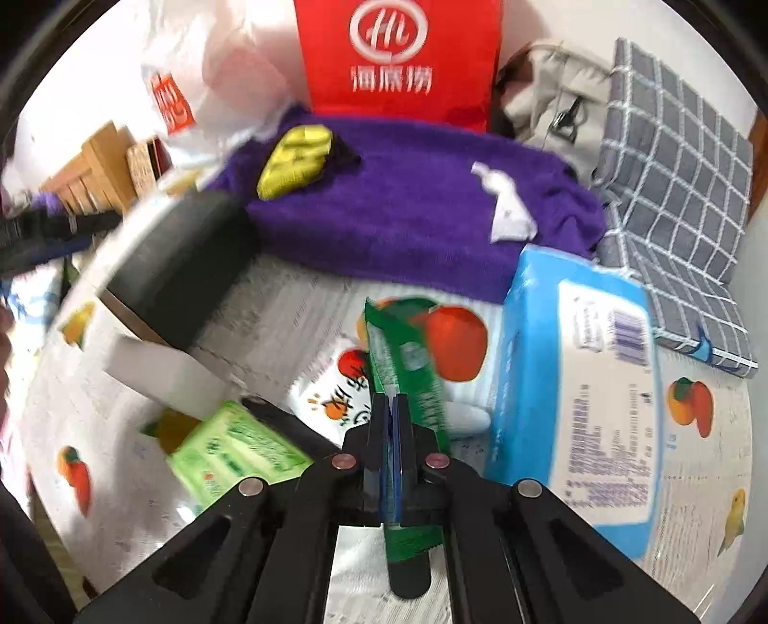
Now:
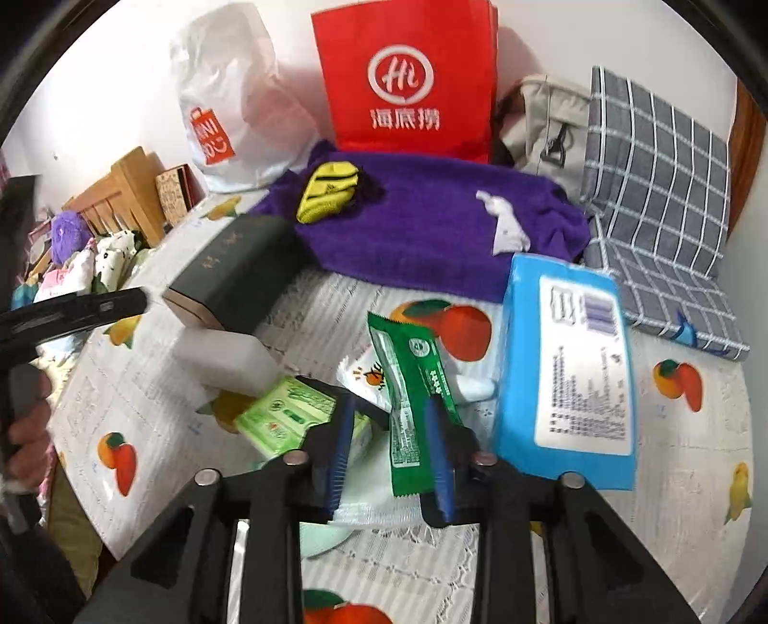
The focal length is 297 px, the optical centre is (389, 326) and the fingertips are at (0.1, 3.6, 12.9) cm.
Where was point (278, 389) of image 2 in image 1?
[217, 421]
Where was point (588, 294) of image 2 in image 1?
[618, 309]
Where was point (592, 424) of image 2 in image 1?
[616, 490]
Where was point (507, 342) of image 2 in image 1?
[513, 361]
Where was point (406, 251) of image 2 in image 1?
[384, 233]
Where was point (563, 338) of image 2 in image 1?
[586, 367]
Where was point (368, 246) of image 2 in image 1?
[338, 227]
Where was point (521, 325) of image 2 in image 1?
[534, 343]
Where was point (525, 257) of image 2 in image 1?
[538, 252]
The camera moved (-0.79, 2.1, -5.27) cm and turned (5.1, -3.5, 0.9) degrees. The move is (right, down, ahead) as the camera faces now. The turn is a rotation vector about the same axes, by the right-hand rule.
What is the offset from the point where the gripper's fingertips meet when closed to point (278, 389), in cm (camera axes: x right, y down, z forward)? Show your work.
Match in image 1: (217, 421)
Lens distortion: too large to triangulate
Depth by eye ≈ 18.2 cm
Right of the camera ≈ -7.3 cm
Down from the camera ≈ 4.1 cm
From the fingertips = (right, down, depth) - fingertips = (-7.3, 4.1, 18.2) - (0.1, 3.6, 12.9) = (-7.4, 0.5, 5.3) cm
Is that point where the fingertips would close? no
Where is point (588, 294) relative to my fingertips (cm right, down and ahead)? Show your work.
Match in image 1: (618, 309)
Lens distortion: too large to triangulate
Depth by eye ≈ 16.9 cm
Right of the camera ≈ 13.6 cm
Down from the camera ≈ -2.2 cm
From the fingertips = (right, down, depth) - fingertips = (13.6, -2.2, 16.9) - (0.1, 3.6, 12.9) = (13.5, -5.8, 4.0) cm
Is that point where the fingertips would close? no
